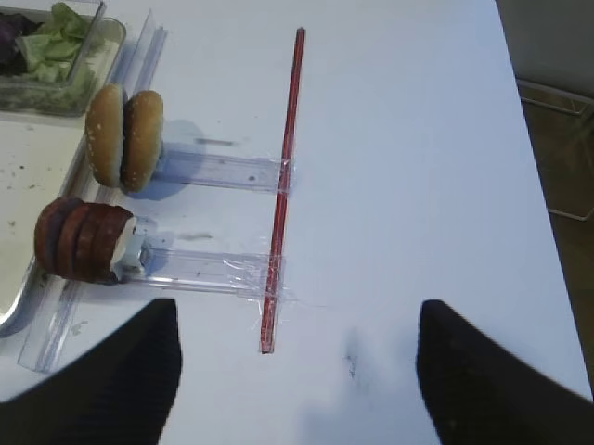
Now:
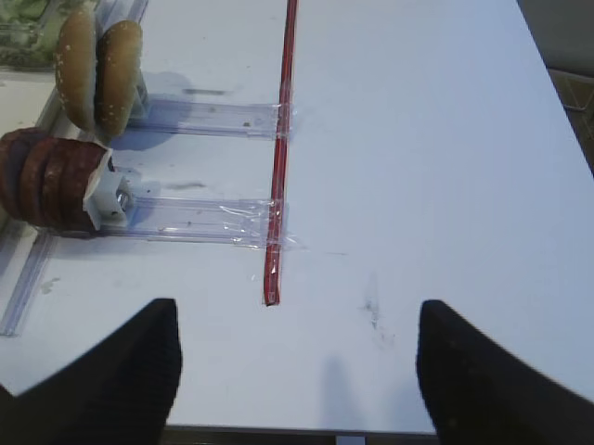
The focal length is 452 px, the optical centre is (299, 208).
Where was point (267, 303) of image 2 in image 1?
[263, 351]
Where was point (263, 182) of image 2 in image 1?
[264, 235]
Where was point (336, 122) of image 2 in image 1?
[332, 178]
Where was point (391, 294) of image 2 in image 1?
[368, 347]
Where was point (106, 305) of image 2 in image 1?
hidden
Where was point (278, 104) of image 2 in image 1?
[281, 158]
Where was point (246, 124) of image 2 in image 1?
[251, 178]
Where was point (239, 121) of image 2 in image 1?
[245, 175]
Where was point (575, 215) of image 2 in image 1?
[534, 279]
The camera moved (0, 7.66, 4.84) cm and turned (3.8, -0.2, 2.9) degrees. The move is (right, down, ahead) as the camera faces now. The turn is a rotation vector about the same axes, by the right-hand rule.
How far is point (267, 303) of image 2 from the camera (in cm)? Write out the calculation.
In image 1: (263, 351)
Lens distortion: small
With the camera's turn undone = (263, 351) rotated by (-3.8, 0.2, -2.9) degrees = (272, 386)
Disparity in y = 386 − 303 = 83 px
Pixels from centre = 386 − 208 = 178 px
Depth = (focal length × move down − pixels from centre × move ahead) / disparity = (452 × 7.66 − 178 × 4.84) / 83 = (3462.32 − 861.52) / 83 = 2600.8 / 83 = 31.3 cm
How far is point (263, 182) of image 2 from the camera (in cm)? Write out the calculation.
In image 1: (264, 235)
Lens distortion: small
With the camera's turn undone = (264, 235) rotated by (-3.8, 0.2, -2.9) degrees = (268, 267)
Disparity in y = 267 − 182 = 85 px
Pixels from centre = 267 − 208 = 59 px
Depth = (focal length × move down − pixels from centre × move ahead) / disparity = (452 × 7.66 − 59 × 4.84) / 85 = (3462.32 − 285.56) / 85 = 3176.76 / 85 = 37.4 cm
